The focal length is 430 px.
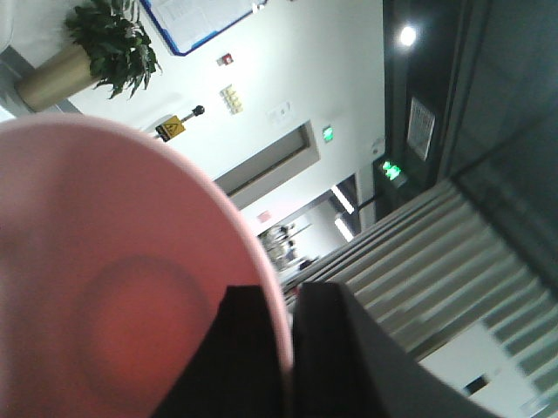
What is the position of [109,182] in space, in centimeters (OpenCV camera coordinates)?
(-5.4, -0.5, 13.9)

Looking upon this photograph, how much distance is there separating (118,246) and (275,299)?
0.077 meters

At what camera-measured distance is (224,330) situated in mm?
97

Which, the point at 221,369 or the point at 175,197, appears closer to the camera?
the point at 221,369

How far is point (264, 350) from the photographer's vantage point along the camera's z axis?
3.52 inches

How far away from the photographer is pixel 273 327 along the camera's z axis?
9.6cm

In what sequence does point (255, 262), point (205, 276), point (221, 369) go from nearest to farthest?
point (221, 369) < point (255, 262) < point (205, 276)

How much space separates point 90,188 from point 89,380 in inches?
2.86

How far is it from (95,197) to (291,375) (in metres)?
0.091

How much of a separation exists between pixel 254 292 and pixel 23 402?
0.095 metres

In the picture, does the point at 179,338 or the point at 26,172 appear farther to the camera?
the point at 179,338

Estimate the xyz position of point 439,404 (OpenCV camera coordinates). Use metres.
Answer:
(0.026, 0.033, 0.070)

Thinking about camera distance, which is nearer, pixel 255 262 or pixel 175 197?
pixel 255 262

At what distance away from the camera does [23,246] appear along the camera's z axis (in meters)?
0.146

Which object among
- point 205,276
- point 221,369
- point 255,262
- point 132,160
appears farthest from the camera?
point 205,276

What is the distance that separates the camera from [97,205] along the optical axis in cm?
14.5

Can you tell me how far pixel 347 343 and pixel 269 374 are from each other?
18 millimetres

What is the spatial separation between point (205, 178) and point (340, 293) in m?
0.044

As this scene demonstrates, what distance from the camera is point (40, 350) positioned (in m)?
0.153

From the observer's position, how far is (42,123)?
0.116 metres

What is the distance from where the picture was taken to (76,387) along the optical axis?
0.514ft

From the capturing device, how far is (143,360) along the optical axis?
6.27 inches

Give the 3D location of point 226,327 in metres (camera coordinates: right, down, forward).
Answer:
(-0.011, 0.029, 0.097)
